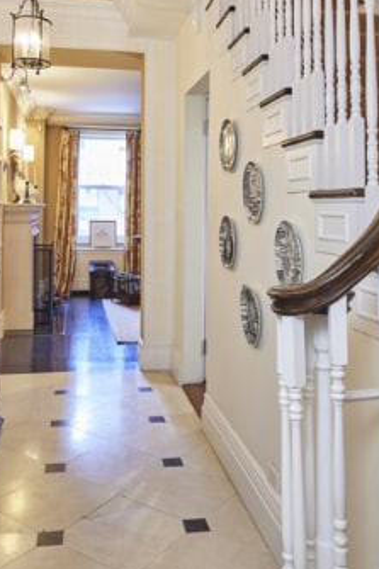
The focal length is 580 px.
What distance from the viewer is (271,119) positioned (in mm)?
2444

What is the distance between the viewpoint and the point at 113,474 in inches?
129

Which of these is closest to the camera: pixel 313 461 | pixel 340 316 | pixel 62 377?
pixel 340 316

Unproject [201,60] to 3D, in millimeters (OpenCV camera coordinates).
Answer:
(85, -1588, 3859)

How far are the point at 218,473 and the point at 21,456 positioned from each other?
1141 mm

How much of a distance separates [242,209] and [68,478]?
169 cm

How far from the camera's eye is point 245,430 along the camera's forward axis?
304 cm

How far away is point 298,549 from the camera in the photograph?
4.49ft

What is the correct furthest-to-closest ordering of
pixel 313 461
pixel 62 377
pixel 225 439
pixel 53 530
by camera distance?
pixel 62 377 > pixel 225 439 > pixel 53 530 > pixel 313 461

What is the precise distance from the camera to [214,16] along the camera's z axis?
10.8 feet

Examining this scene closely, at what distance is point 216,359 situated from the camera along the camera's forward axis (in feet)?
12.0

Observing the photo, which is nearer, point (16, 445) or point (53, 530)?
point (53, 530)

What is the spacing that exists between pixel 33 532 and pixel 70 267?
25.0 feet

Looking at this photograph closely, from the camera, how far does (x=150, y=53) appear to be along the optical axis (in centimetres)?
489

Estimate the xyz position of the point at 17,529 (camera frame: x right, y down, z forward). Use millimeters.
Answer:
(-767, 1062, 2746)

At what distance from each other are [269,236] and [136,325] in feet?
16.4

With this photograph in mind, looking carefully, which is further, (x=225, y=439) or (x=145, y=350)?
(x=145, y=350)

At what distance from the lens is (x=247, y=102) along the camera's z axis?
2.77 m

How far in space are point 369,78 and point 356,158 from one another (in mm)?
264

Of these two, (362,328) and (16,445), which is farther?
(16,445)

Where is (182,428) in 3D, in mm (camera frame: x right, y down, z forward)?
(-47, 906, 3938)

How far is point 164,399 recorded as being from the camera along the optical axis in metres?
4.52

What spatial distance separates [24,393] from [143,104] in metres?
2.63
